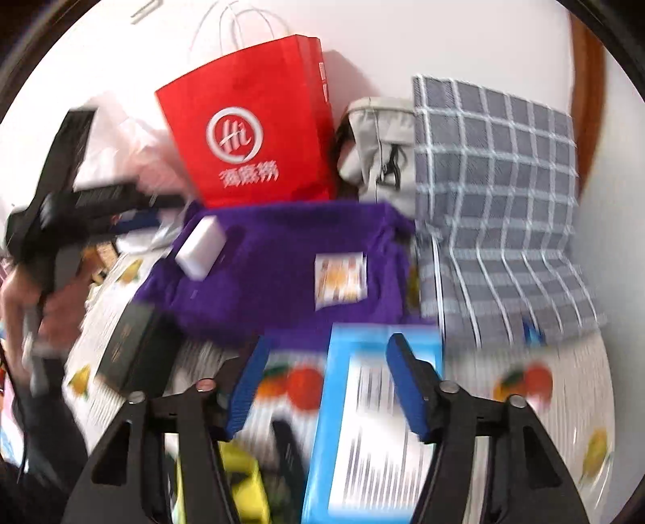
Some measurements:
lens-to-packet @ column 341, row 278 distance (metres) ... 0.28
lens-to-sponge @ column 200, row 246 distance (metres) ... 0.31
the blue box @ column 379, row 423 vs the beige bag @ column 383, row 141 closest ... blue box
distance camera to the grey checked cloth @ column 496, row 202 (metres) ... 0.24
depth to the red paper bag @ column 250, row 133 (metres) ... 0.28
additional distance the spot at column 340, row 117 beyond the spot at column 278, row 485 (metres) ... 0.19
